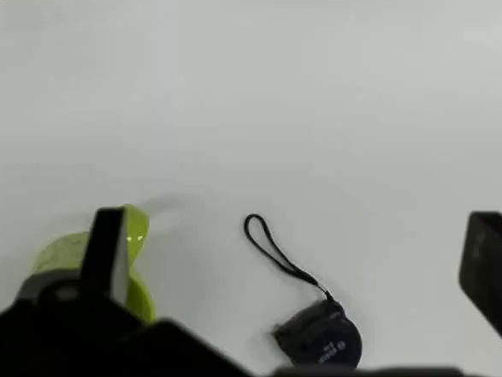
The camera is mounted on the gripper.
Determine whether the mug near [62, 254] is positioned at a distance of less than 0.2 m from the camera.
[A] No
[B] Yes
[A]
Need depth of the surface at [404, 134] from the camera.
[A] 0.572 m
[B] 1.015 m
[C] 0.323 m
[A]
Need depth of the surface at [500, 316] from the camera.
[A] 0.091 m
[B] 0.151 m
[B]
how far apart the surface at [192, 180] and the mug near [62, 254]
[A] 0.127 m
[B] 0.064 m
[A]
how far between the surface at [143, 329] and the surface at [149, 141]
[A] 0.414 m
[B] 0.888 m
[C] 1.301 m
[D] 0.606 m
[A]
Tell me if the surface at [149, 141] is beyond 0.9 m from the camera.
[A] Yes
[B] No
[B]
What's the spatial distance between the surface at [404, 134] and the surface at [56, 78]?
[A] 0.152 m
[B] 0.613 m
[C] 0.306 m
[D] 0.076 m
[C]
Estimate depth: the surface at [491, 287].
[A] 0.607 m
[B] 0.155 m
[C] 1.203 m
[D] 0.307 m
[B]
